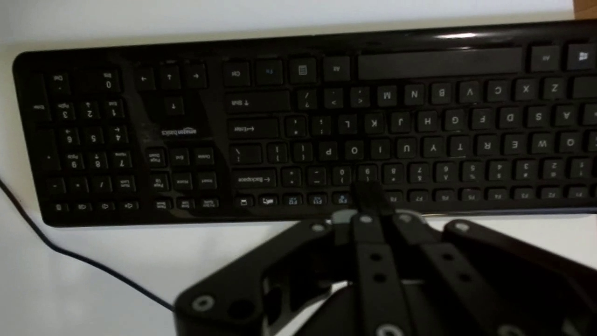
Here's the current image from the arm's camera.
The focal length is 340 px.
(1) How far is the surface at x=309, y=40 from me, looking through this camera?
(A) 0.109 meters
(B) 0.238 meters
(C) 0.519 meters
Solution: (B) 0.238 meters
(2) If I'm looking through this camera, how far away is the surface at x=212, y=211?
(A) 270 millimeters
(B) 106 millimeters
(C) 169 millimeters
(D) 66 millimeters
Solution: (A) 270 millimeters
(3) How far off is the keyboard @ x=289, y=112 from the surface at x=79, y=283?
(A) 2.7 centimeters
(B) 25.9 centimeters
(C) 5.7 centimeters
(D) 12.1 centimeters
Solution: (B) 25.9 centimeters
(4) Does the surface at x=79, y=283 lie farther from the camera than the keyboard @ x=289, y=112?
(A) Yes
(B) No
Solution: (A) Yes
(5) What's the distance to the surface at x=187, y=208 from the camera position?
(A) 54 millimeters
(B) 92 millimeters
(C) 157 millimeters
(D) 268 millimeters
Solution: (D) 268 millimeters
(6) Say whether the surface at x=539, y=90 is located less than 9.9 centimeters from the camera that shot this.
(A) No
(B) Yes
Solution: (A) No
